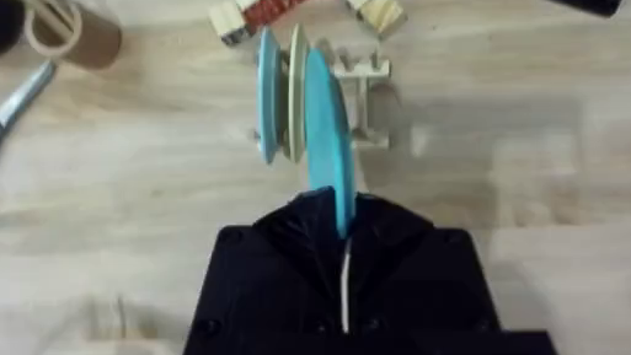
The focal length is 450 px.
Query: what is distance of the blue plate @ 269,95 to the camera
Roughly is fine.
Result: Approximately 34 cm
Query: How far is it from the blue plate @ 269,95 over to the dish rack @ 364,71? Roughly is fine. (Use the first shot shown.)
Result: Approximately 12 cm
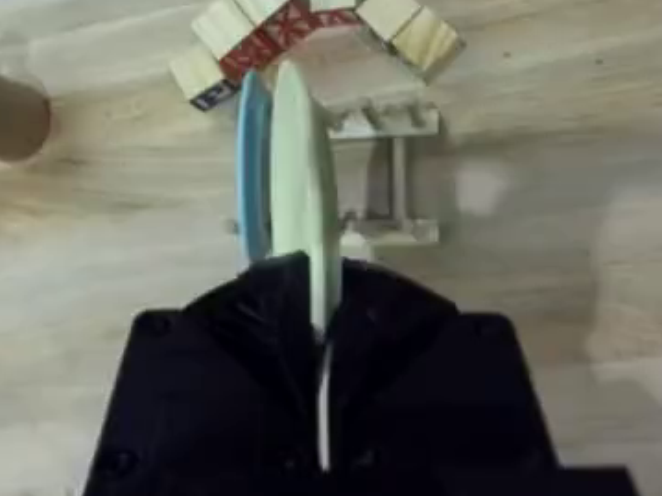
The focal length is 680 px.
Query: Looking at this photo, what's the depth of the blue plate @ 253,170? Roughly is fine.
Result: Approximately 32 cm
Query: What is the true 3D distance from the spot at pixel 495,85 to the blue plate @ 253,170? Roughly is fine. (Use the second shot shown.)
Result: Approximately 18 cm
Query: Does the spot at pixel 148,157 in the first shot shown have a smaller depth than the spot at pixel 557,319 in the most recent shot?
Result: No
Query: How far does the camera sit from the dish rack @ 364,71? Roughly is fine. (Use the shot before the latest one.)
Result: Approximately 42 cm
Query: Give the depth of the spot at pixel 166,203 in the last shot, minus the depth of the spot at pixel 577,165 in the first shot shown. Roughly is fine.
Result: 6 cm
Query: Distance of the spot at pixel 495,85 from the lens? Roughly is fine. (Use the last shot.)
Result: Approximately 42 cm
